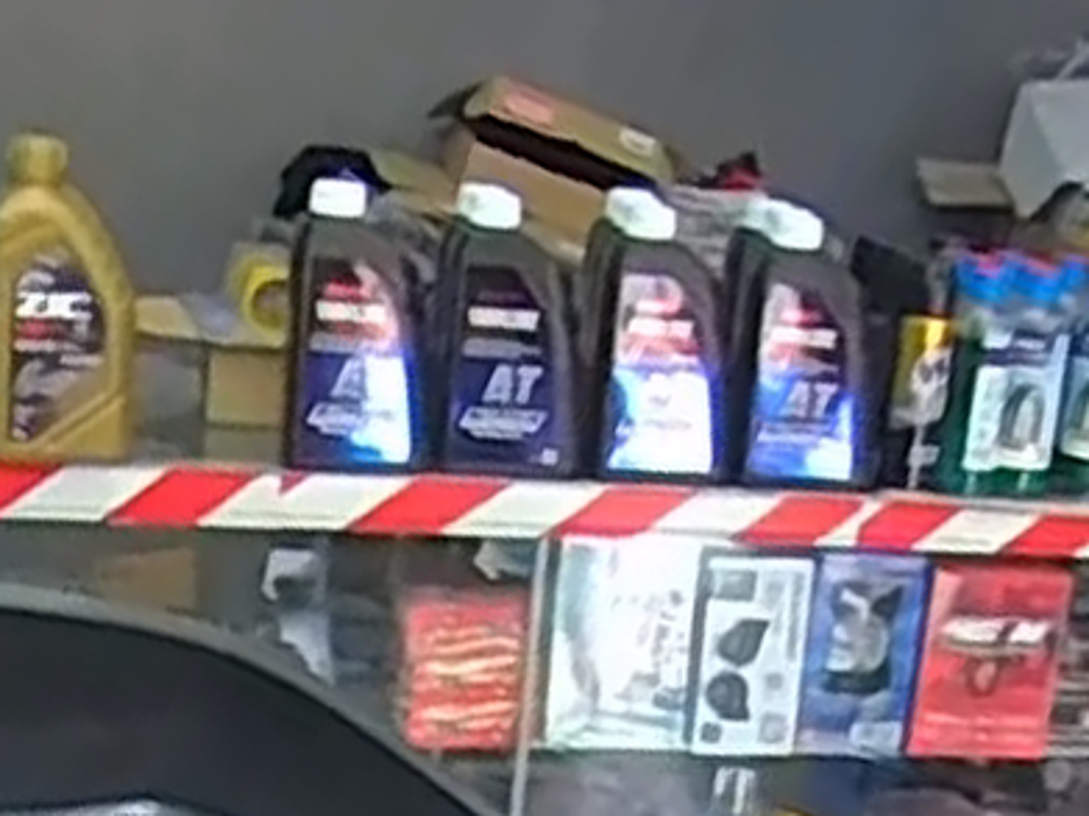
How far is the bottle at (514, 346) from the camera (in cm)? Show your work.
Opposite edges: (506, 188), (506, 474)
Actual size ≈ 23.5 cm
Size in the image = 474 - 188 = 286 px
Focal length ≈ 1990 px
Distance from the camera = focal length * actual size / size in the image = 1990 * 23.5 / 286 = 163.5 cm
